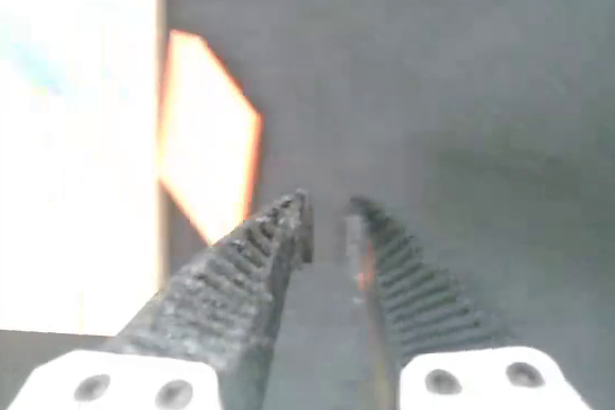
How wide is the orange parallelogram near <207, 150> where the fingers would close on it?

1.4in

